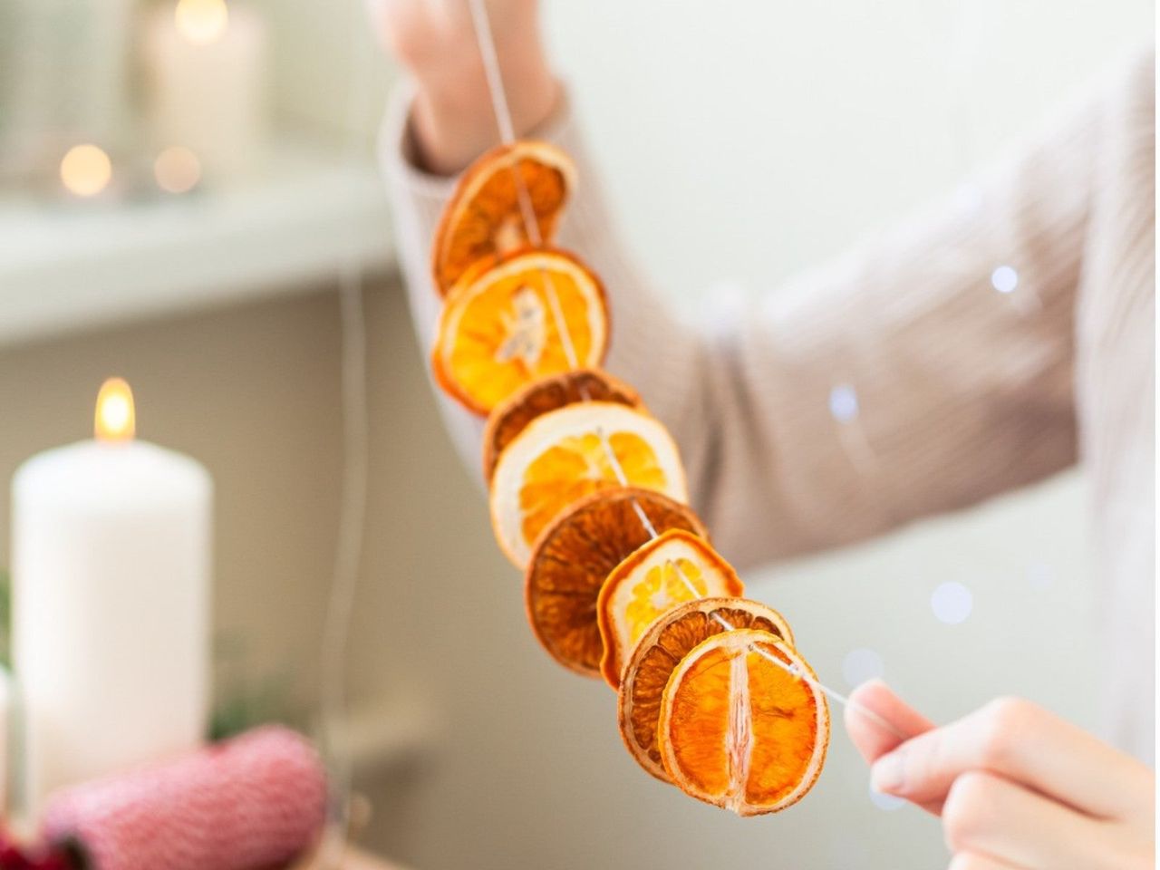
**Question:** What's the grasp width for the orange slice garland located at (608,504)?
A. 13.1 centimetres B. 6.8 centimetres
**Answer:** B.

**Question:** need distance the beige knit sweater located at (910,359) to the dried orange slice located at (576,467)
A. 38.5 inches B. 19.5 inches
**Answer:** B.

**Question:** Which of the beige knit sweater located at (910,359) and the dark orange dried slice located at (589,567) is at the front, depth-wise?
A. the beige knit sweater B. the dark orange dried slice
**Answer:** B.

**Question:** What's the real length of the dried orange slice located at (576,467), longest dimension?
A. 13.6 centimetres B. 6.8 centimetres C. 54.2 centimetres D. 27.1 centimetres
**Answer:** B.

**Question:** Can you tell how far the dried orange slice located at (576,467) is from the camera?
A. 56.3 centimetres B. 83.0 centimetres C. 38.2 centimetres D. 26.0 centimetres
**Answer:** B.

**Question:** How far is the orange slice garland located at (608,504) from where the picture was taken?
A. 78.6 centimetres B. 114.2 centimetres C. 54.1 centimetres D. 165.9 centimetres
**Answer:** A.

